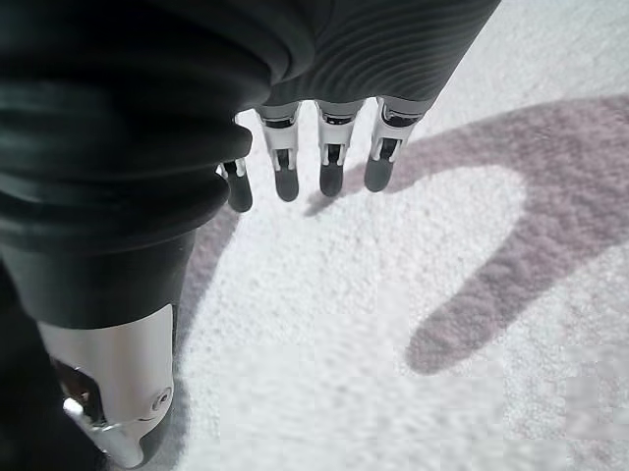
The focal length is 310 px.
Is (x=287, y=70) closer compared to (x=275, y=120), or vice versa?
(x=287, y=70)

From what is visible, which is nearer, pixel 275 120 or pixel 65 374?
pixel 65 374

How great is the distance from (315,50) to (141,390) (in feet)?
0.28

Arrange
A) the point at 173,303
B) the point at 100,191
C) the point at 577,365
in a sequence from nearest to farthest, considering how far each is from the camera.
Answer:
the point at 100,191
the point at 173,303
the point at 577,365

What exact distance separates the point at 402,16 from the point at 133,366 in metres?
0.09

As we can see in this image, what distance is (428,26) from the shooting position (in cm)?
7.0

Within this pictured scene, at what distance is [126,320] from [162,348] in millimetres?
14

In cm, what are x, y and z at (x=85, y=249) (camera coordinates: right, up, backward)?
(-3.4, 0.0, -5.0)

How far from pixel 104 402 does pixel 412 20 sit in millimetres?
107

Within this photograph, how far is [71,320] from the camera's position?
0.184 ft

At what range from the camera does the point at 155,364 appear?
0.07 meters

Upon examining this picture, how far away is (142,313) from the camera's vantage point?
0.06 m

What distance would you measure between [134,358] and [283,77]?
69 mm

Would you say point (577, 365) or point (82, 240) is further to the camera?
point (577, 365)

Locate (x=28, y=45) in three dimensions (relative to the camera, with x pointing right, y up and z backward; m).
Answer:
(-0.033, 0.025, -0.038)

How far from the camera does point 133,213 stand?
0.05 metres

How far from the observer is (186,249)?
0.07 m

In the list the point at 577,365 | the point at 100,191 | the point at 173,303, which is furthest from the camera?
the point at 577,365

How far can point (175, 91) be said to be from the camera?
0.157 feet

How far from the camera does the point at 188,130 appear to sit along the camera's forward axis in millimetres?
52

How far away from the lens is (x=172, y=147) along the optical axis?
50mm

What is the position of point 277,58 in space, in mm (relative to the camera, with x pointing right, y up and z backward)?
(-4, 37, -60)
